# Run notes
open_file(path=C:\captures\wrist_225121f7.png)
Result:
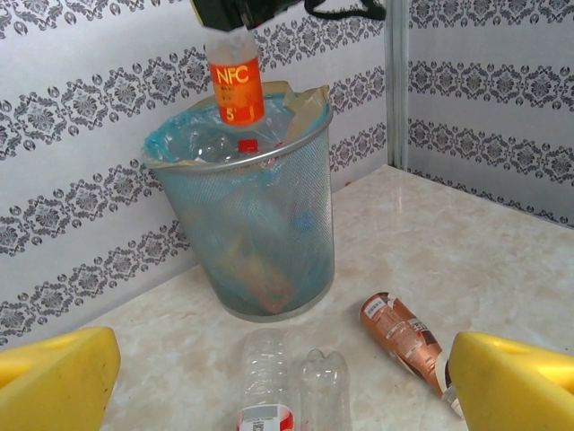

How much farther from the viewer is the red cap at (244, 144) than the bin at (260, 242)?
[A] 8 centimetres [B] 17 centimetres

A

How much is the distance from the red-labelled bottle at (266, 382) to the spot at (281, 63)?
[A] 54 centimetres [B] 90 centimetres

A

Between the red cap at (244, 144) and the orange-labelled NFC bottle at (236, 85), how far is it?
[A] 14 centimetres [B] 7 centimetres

A

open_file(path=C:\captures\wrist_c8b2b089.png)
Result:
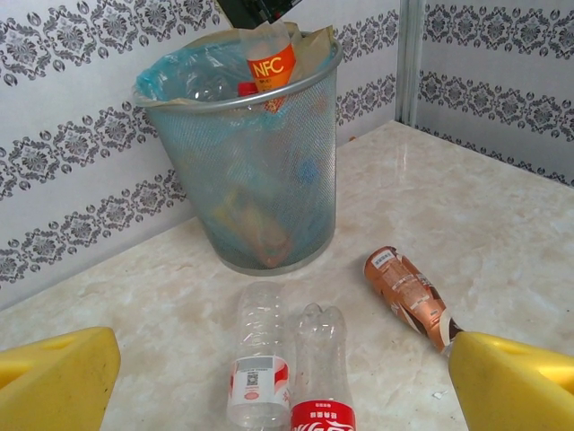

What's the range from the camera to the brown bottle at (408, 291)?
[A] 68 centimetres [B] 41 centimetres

B

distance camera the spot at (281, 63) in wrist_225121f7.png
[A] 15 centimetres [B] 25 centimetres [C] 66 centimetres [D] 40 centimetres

C

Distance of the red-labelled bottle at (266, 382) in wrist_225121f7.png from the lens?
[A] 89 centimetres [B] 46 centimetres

B

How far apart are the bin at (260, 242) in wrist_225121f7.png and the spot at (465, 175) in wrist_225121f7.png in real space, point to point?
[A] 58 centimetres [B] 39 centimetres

A

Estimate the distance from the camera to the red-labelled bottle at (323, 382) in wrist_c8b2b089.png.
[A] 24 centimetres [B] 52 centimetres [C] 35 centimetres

C

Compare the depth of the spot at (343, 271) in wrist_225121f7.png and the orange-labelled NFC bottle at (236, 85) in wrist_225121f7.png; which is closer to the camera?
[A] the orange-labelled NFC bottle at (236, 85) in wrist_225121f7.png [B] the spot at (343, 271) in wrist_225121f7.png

A

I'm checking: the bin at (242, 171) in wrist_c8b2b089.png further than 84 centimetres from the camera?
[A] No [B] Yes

A

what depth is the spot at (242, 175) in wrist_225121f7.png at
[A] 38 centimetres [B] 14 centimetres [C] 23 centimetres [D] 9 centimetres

A

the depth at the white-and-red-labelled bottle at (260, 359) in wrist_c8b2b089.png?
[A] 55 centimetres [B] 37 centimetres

B

